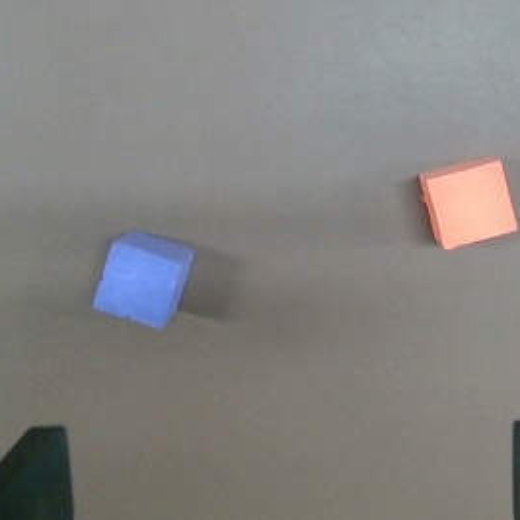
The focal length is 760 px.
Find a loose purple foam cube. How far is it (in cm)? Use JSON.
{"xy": [143, 279], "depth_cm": 61.1}
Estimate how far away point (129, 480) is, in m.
0.685
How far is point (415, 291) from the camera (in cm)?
67.0
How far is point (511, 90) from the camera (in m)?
0.655
